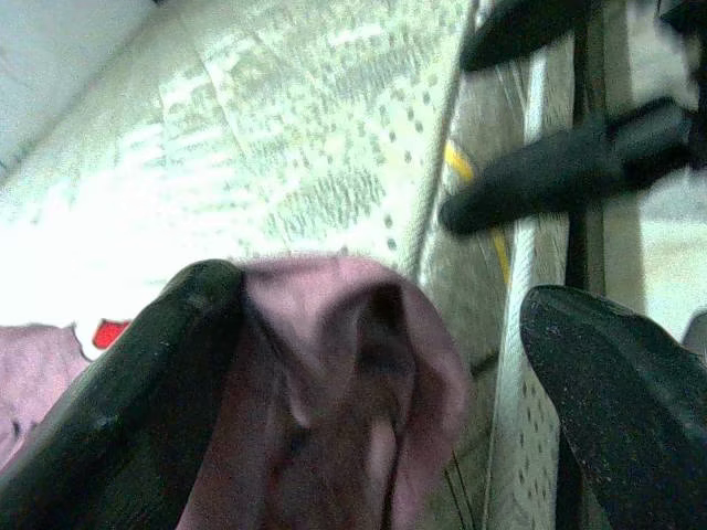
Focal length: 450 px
Query: whats closer to the camera the spot at pixel (304, 432) or the spot at pixel (86, 318)
Result: spot at pixel (304, 432)
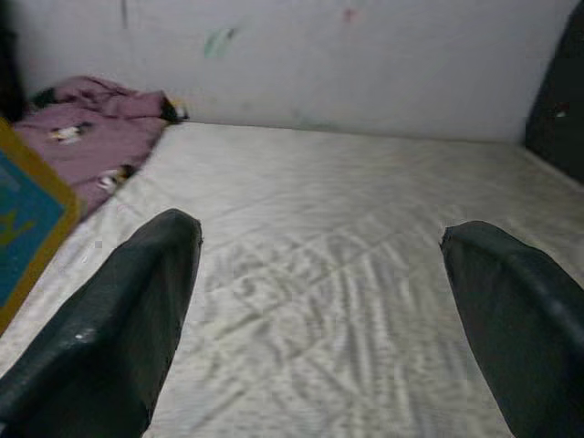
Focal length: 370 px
Query: whats closer to the camera the spot at pixel (94, 87) or the spot at pixel (232, 316)
Result: spot at pixel (232, 316)
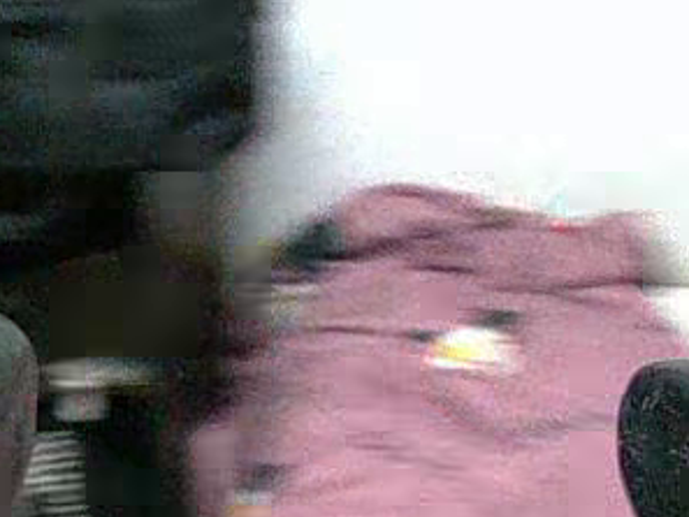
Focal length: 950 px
Query: whats closer to the camera the spot at pixel (460, 455) or the spot at pixel (499, 358)
Result: spot at pixel (460, 455)
